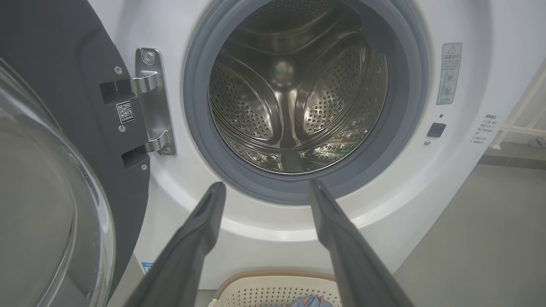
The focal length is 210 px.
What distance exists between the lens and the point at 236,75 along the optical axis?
55.6 centimetres

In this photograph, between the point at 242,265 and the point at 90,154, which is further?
the point at 242,265

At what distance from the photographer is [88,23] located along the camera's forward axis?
155mm

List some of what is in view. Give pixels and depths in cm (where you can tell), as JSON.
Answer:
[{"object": "clear glass bowl", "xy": [47, 213]}, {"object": "metal hinge", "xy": [153, 102], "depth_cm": 25.1}]

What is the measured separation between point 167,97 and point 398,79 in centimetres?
30.1

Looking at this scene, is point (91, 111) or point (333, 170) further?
point (333, 170)

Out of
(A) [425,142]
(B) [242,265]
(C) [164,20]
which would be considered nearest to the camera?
(C) [164,20]

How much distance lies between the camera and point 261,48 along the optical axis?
1.716 feet

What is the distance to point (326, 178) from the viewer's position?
38.5cm

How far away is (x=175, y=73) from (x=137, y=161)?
111mm

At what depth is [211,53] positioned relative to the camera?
0.233m

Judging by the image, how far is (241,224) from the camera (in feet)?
1.251

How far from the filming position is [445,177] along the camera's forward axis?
1.087 feet

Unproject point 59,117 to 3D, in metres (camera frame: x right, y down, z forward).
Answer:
(-0.154, -0.021, 0.146)

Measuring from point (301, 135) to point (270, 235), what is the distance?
339mm

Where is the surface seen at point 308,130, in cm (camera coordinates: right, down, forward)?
(10.9, -5.0, 63.3)

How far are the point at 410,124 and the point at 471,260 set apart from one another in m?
0.673

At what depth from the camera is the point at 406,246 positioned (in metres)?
0.427
